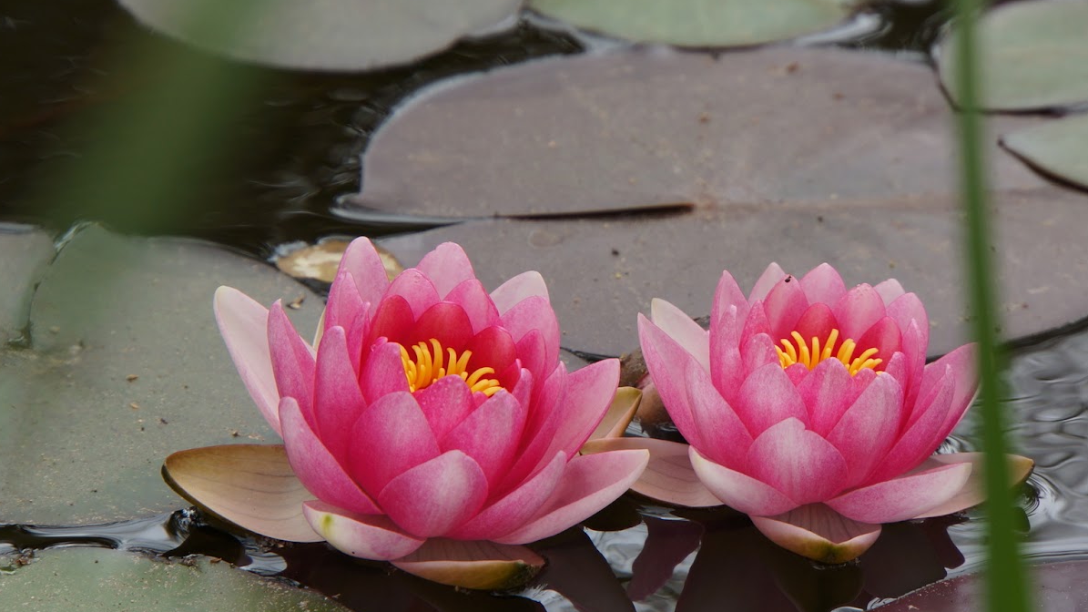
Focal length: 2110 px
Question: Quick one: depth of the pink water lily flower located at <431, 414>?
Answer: 50.1 cm

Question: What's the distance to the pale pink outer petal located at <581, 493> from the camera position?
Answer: 52.9 cm

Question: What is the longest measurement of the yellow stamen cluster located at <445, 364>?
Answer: 2.7 cm

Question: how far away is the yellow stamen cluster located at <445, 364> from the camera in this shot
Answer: 52.9 cm

